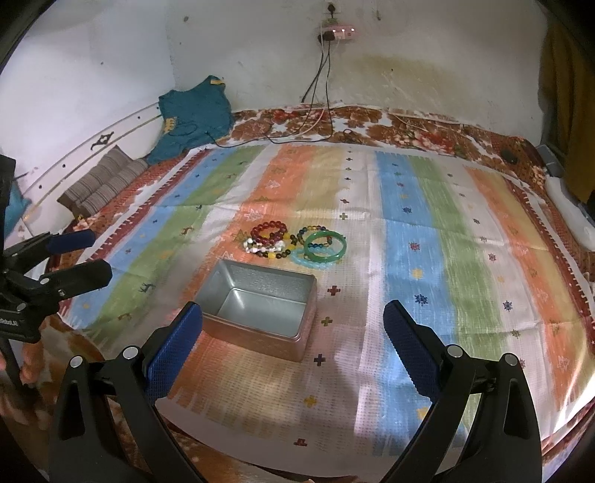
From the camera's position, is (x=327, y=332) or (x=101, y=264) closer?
(x=101, y=264)

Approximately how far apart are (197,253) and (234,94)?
3.456 feet

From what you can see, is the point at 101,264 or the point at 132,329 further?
the point at 132,329

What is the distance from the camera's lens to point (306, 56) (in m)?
0.810

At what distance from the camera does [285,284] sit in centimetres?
30.4

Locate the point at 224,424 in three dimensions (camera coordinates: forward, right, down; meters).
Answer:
(0.185, -0.080, 0.201)

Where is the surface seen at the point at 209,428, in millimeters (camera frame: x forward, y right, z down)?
(178, -97, 207)

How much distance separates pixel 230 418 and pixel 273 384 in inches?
2.69

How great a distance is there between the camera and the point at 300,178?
1.925ft

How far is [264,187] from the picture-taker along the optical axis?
22.38 inches

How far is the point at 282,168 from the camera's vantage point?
2.065ft

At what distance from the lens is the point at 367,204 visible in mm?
482

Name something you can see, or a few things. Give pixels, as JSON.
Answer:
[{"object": "green bangle", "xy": [326, 244]}]

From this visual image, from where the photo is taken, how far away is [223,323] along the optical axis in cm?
23.9

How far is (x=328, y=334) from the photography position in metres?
0.279

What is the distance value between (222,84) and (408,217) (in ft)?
3.850

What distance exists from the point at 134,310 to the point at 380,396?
15.48 inches

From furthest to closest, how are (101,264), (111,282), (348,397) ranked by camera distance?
(111,282)
(348,397)
(101,264)
